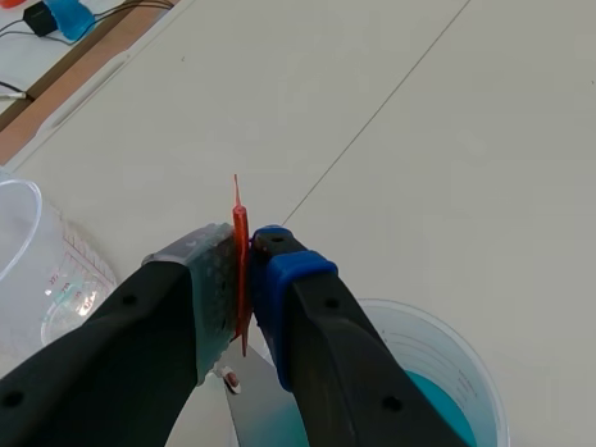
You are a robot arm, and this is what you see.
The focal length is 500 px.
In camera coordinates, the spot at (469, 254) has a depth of 11.2 in.
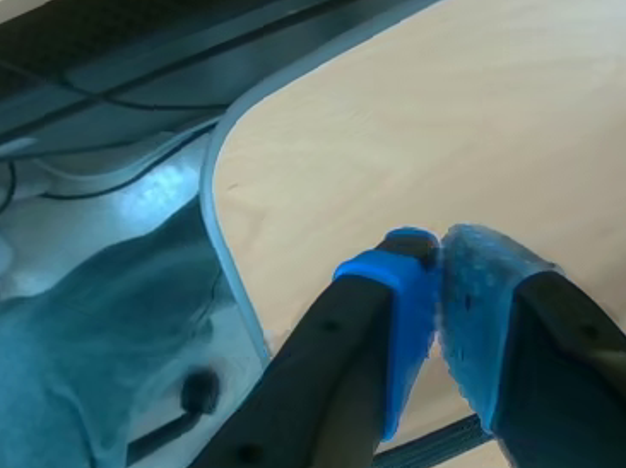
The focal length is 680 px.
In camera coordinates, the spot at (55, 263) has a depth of 45.7 in.
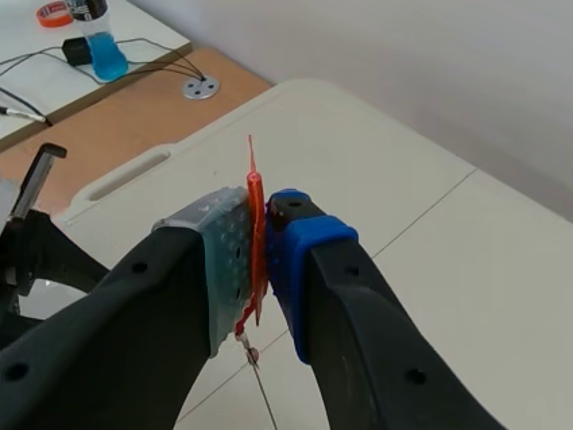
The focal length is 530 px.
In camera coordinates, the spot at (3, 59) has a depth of 46.1 in.
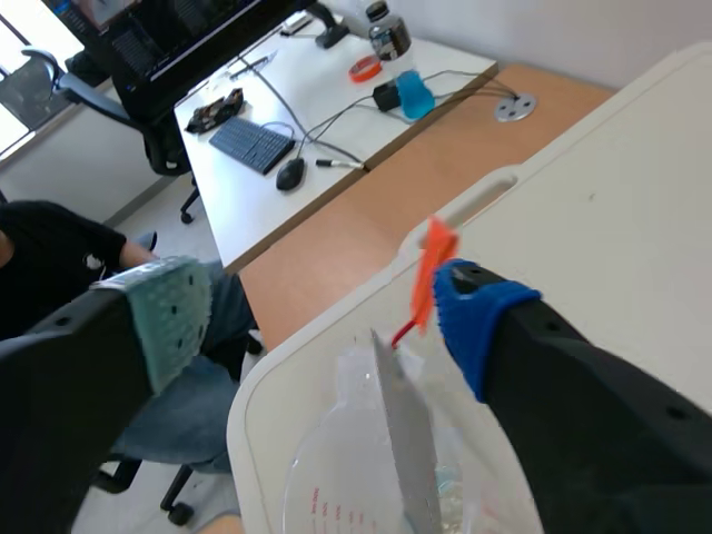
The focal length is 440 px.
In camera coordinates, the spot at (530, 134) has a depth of 28.7 in.
